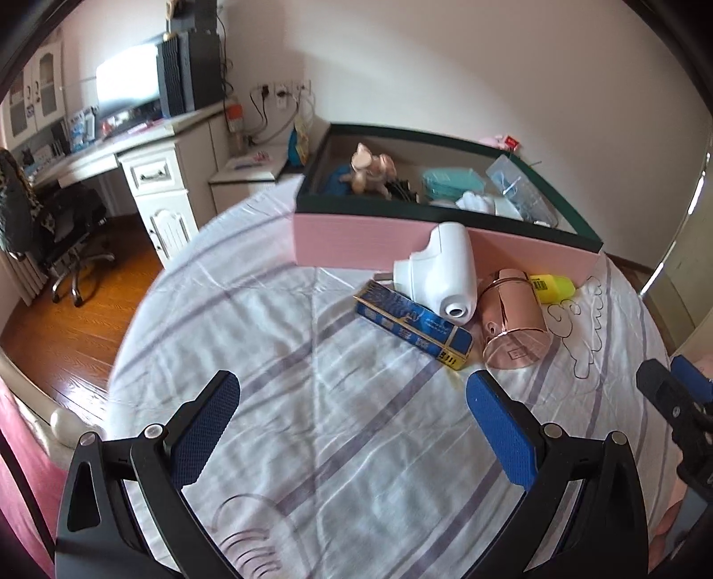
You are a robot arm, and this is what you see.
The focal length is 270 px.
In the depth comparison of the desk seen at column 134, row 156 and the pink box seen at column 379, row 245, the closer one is the pink box.
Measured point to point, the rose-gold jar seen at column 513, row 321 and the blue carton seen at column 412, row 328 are 6 cm apart.
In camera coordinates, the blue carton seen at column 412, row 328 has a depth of 16 cm.
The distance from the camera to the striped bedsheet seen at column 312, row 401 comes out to 13 cm.
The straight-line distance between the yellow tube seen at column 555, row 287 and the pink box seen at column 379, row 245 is 16 cm.
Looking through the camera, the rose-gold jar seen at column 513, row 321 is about 14 cm away.
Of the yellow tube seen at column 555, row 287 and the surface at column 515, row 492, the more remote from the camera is the yellow tube seen at column 555, row 287.
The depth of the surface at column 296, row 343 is 16 cm.
